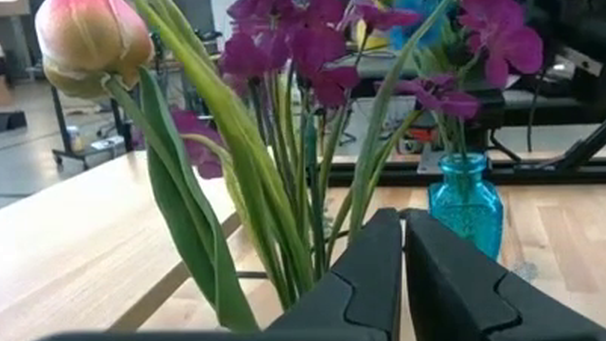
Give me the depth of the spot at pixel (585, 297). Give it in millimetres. 425 mm
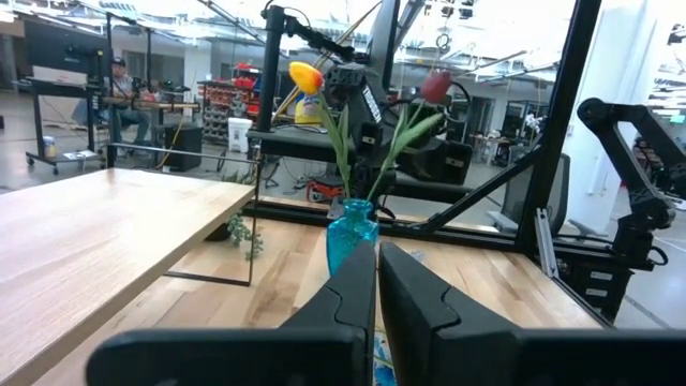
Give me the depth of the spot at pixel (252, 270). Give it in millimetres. 528 mm
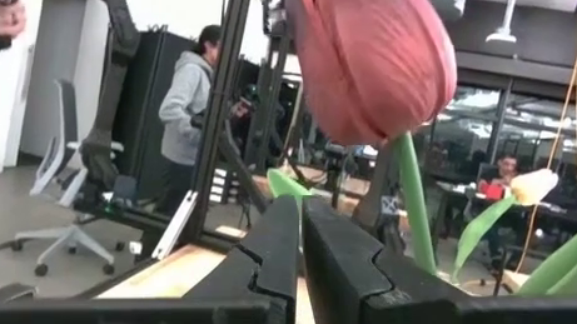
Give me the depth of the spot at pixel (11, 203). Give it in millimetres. 3268 mm
